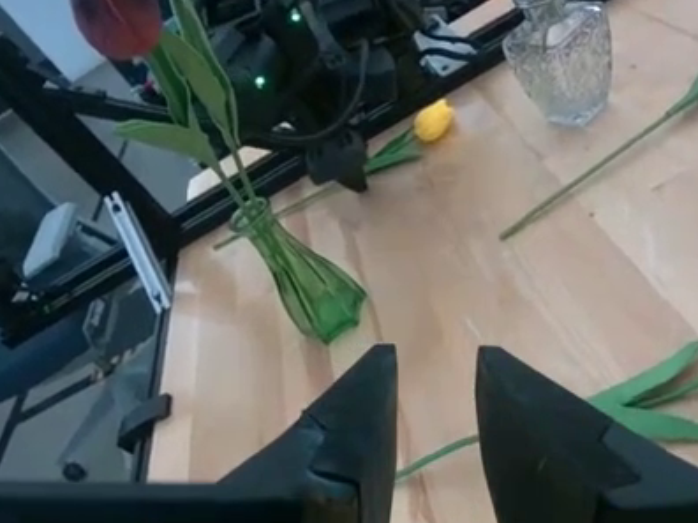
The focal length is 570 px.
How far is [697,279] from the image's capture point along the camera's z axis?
34.7cm

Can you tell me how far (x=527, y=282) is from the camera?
0.42 metres

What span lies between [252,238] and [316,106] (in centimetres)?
15.5

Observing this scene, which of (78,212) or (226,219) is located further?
(78,212)

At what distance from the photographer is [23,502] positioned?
35mm

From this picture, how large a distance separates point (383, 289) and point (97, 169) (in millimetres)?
385

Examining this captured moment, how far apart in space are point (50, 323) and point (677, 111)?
0.79m

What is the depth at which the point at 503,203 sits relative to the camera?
49.2cm

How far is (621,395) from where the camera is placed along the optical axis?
0.31 meters

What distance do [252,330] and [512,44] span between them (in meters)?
0.35

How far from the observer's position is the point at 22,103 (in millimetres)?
611

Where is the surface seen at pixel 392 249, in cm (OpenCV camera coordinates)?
(4.1, -1.1, 52.8)

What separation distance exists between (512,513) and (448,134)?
22.33 inches

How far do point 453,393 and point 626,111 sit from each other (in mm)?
304

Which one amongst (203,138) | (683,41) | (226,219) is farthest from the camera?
(226,219)

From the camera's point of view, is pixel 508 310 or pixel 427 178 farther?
pixel 427 178

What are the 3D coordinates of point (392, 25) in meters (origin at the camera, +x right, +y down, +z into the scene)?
(0.048, -0.258, 0.620)

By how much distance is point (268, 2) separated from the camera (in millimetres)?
457

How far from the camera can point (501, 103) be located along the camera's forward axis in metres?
0.60

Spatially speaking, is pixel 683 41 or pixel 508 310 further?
pixel 683 41

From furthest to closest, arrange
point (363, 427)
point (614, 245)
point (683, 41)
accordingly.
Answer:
1. point (683, 41)
2. point (614, 245)
3. point (363, 427)

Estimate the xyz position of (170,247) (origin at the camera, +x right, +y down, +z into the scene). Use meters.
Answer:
(-0.226, -0.018, 0.741)

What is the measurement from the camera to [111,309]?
163.8cm
